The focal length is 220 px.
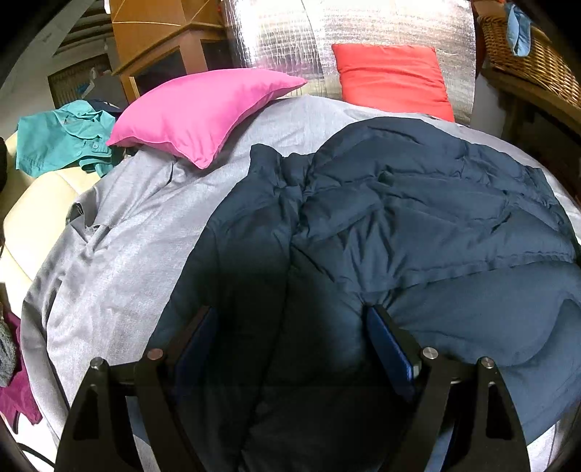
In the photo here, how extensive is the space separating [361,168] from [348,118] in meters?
0.361

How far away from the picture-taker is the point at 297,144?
412 mm

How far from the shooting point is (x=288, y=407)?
8.1cm

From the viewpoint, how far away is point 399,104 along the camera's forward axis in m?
0.518

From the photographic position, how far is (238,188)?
195mm

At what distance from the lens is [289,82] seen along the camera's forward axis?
0.434m

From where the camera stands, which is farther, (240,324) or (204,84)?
(204,84)

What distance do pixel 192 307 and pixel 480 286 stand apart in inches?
6.51

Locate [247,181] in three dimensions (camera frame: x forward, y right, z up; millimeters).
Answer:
(200, -40, 63)

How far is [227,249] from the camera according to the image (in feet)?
0.482

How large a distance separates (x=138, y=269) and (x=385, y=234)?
0.918ft

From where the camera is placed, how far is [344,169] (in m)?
0.178

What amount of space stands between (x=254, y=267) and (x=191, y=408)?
0.090 meters

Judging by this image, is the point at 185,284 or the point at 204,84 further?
the point at 204,84

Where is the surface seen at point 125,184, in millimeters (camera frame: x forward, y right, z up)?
(387, -371, 145)

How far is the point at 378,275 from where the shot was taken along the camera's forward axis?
0.368 feet

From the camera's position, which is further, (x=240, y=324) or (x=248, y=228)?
(x=248, y=228)
